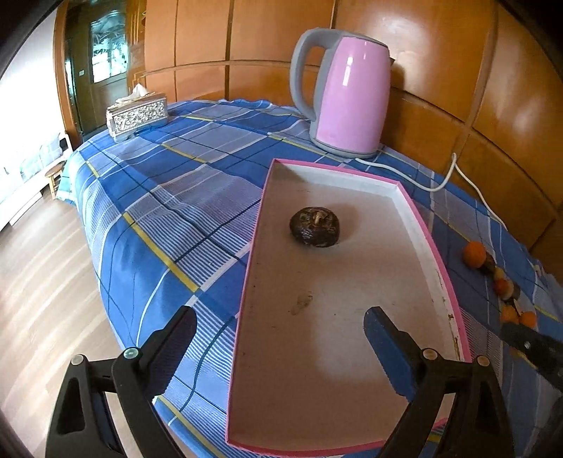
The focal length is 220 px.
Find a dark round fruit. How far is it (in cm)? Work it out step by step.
Position in the image: (315, 225)
Edge pixels: (289, 227), (339, 227)
Size in pixels = 339 - 289 = 50 px
Physical size: about 4.8 cm
Distance from the camera = focal length * physical size / size in pixels = 220 * 4.8 / 50 = 21.1 cm
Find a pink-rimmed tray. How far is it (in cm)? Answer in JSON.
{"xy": [441, 278], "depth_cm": 16.9}
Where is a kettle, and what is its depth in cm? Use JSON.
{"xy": [346, 94], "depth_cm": 28.2}
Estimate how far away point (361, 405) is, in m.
0.11
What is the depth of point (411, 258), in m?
0.21
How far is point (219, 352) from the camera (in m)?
0.14
